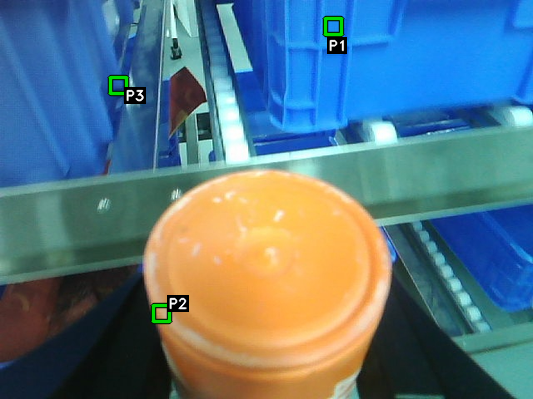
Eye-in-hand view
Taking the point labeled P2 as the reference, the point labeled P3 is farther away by 35.2 cm.
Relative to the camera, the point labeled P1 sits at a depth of 33.8 cm.
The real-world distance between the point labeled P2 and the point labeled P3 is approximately 39.3 cm.
